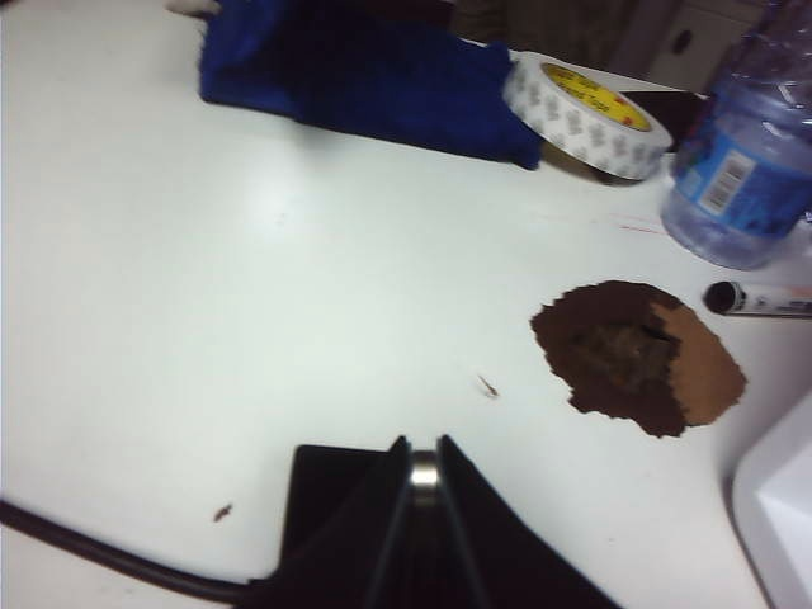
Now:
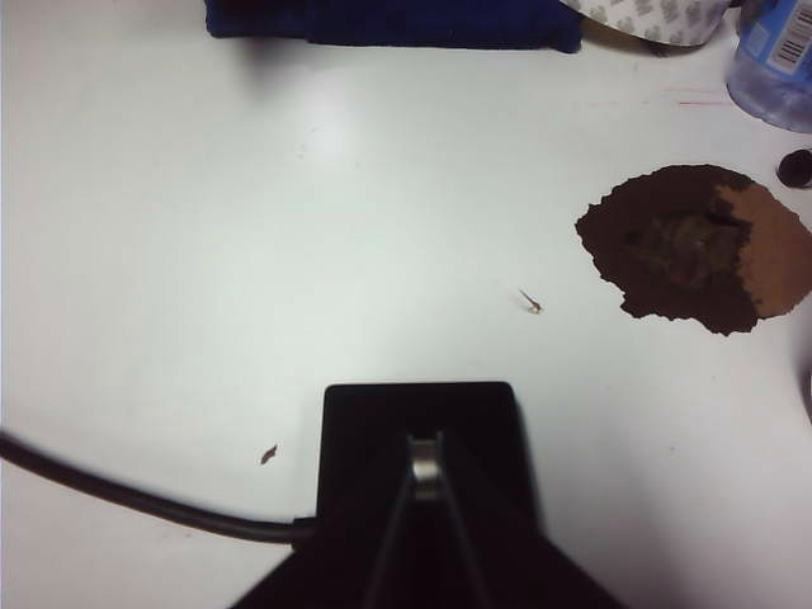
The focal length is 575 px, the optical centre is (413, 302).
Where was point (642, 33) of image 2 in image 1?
[594, 162]
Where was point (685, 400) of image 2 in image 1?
[623, 495]
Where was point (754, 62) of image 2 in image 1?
[687, 201]
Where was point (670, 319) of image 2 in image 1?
[611, 417]
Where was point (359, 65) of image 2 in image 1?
[341, 149]
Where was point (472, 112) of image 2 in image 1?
[442, 207]
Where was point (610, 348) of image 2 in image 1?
[558, 439]
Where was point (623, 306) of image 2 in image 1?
[571, 401]
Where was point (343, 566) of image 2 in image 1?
on the gripper
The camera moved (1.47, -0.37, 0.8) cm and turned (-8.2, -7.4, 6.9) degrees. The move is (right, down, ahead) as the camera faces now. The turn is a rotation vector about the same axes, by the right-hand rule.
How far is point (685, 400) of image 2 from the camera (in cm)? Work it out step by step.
Same point in image 1: (623, 495)
Lens distortion: small
Corrected for the turn = (623, 495) rotated by (8.2, 7.4, -6.9) degrees = (720, 384)
Parallax in x = 720 - 685 = 35 px
Pixels from centre = 720 - 413 = 307 px
Depth = (focal length * move right - pixels from centre * move ahead) / parallax = (575 * 1.47 - 307 * 0.8) / 35 = (845.25 - 245.6) / 35 = 599.65 / 35 = 17.1 cm
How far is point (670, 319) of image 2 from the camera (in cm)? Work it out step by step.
Same point in image 1: (611, 417)
Lens distortion: small
Corrected for the turn = (611, 417) rotated by (8.2, 7.4, -6.9) degrees = (703, 307)
Parallax in x = 703 - 670 = 33 px
Pixels from centre = 703 - 413 = 290 px
Depth = (focal length * move right - pixels from centre * move ahead) / parallax = (575 * 1.47 - 290 * 0.8) / 33 = (845.25 - 232) / 33 = 613.25 / 33 = 18.6 cm
